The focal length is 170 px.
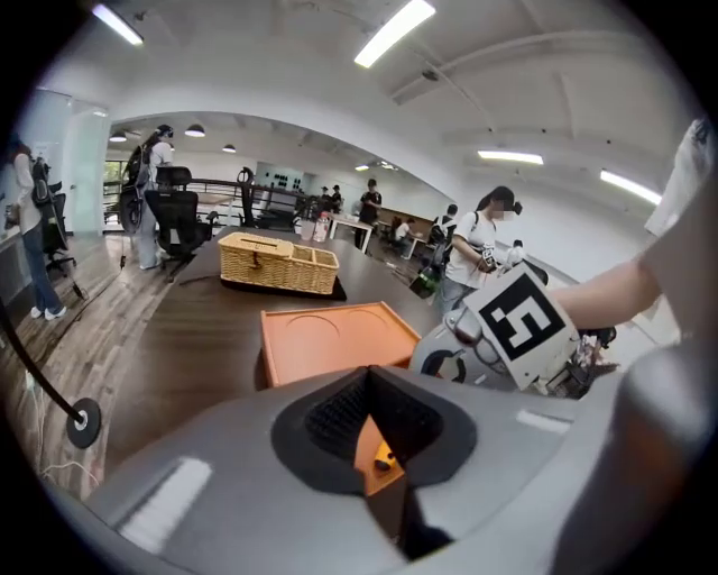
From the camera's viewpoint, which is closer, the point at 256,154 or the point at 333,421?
the point at 333,421

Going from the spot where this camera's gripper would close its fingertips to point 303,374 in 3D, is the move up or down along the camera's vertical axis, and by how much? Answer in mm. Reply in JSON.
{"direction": "down", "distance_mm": 54}

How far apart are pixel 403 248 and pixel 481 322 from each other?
392.4 cm

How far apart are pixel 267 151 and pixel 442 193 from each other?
414.5 cm

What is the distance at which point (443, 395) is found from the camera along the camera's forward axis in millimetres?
63

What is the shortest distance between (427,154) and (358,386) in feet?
13.706

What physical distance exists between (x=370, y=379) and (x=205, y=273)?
0.542 meters

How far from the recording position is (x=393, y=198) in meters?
4.174

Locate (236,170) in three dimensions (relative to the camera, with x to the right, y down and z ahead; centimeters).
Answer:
(-279.7, -263.5, 282.2)

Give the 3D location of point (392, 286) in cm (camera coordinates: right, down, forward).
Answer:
(12.8, 0.0, 67.2)

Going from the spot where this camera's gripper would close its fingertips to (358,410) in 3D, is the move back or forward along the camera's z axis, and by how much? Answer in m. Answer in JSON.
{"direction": "back", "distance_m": 0.020}

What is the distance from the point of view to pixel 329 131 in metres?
2.084

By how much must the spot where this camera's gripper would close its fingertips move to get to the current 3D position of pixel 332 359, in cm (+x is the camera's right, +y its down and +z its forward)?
(-4.6, 4.8, 11.1)

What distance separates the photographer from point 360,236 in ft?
10.844

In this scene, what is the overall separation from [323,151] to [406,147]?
6.440 ft

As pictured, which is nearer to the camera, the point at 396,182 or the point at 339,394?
the point at 339,394

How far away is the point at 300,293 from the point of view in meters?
0.451

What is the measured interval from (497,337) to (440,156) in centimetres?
434.2

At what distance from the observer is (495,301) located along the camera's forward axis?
11.6 cm

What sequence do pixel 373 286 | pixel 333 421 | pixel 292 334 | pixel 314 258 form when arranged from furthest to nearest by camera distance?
pixel 373 286, pixel 314 258, pixel 292 334, pixel 333 421

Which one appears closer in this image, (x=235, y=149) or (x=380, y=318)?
(x=380, y=318)

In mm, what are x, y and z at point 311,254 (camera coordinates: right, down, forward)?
(-152, -101, 504)

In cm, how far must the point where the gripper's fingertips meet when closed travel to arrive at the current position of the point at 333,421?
4.8

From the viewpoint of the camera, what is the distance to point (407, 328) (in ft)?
1.023

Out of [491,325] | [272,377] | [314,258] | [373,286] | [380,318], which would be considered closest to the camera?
[491,325]

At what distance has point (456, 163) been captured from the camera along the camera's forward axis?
308.8 cm

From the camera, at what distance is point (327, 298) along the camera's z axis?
0.467 metres
